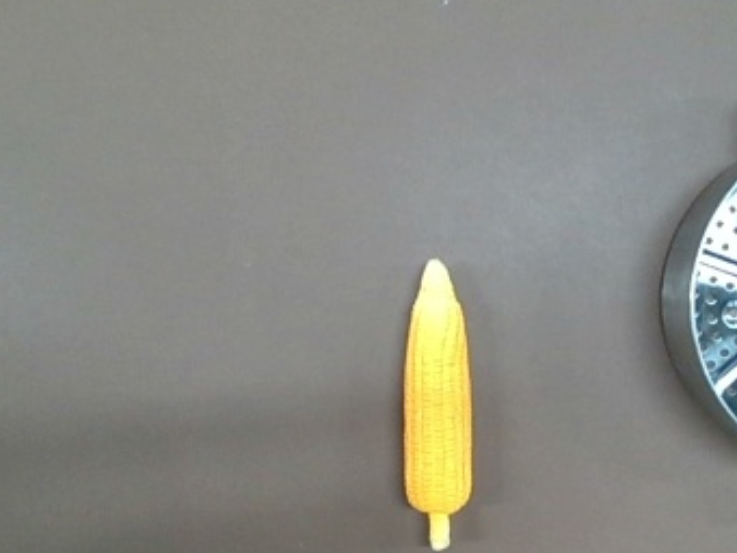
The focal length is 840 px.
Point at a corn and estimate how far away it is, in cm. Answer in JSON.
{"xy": [439, 417], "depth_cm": 59.1}
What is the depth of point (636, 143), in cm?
60.9
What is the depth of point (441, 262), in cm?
61.8
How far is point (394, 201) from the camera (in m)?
0.614
